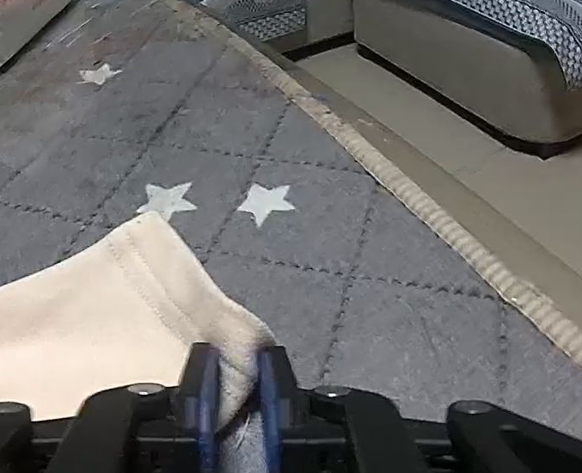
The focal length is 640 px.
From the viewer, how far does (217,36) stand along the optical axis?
359mm

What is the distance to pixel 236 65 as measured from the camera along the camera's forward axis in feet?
1.068

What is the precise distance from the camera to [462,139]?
1.444m

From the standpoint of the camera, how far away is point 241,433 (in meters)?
0.151

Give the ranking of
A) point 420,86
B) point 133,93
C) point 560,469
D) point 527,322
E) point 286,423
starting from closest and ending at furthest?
point 560,469 < point 286,423 < point 527,322 < point 133,93 < point 420,86

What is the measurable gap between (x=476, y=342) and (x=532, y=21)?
1189mm

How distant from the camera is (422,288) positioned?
7.95 inches

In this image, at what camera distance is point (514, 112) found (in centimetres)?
134.9

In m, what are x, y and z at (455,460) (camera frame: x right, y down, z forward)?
(0.024, 0.032, 0.086)

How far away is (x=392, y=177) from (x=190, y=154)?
8.5cm

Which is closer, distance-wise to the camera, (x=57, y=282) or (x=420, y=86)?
(x=57, y=282)

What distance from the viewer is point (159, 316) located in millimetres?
172

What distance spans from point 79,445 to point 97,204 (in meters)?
0.178

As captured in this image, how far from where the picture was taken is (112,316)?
6.86 inches

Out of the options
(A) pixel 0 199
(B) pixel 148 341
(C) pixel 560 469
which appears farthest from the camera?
(A) pixel 0 199

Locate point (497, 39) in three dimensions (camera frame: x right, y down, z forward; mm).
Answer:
(451, -417, 1286)

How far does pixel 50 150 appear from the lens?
27.7cm

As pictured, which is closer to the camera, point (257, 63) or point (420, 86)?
point (257, 63)

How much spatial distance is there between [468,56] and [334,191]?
4.191 feet

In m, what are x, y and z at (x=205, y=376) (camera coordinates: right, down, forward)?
(-0.015, 0.026, 0.116)

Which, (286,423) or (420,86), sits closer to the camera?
(286,423)

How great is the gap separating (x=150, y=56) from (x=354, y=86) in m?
1.364

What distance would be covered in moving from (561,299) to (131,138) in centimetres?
19.2
